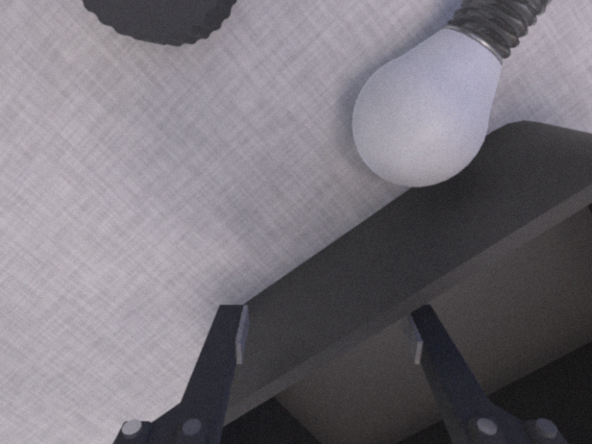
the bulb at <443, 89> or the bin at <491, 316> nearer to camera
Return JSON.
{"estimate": "bulb"}
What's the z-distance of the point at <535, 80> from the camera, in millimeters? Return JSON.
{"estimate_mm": 167}
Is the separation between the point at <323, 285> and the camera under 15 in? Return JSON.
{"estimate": true}
